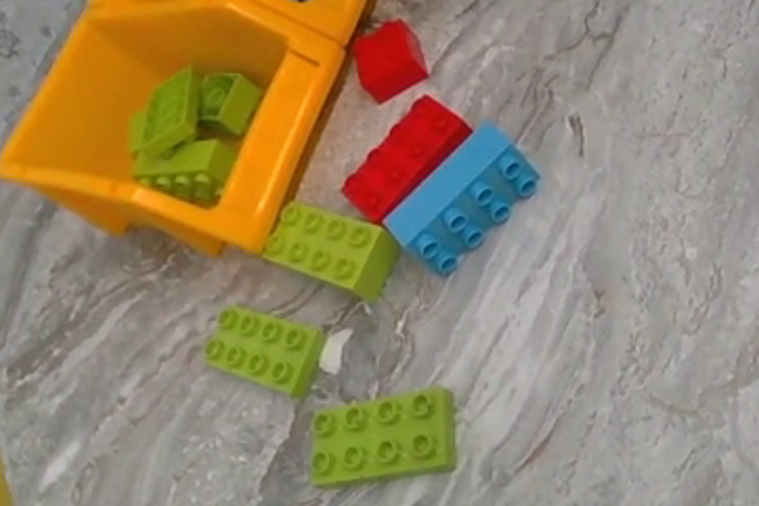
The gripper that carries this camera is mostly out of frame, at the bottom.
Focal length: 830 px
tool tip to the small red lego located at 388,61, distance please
approximately 34.7 centimetres
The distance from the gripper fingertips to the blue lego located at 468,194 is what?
approximately 25.7 centimetres
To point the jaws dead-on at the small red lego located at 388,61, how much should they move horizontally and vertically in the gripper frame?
left: 1.2 centimetres / down: 5.7 centimetres
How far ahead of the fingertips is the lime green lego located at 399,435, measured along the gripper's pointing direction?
approximately 18.4 centimetres
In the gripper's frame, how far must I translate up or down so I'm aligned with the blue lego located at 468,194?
down: 8.3 centimetres
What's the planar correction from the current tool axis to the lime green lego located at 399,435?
left: 0.5 centimetres / down: 16.3 centimetres
